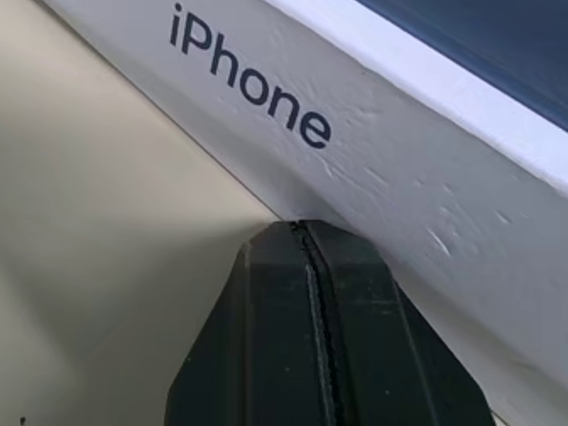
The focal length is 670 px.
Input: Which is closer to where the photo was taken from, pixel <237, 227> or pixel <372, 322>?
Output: Looks like pixel <372, 322>.
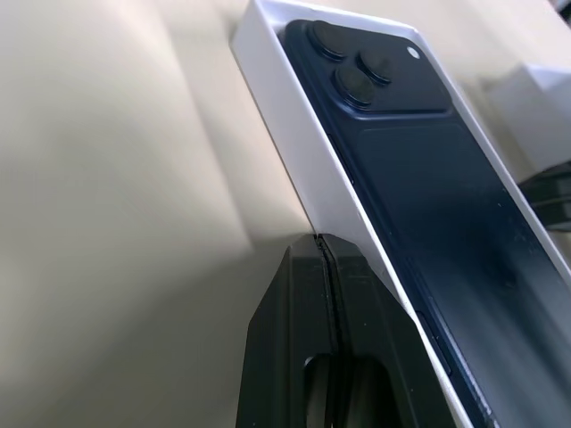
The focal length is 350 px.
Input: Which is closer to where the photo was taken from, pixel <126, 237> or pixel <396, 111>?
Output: Looks like pixel <126, 237>.
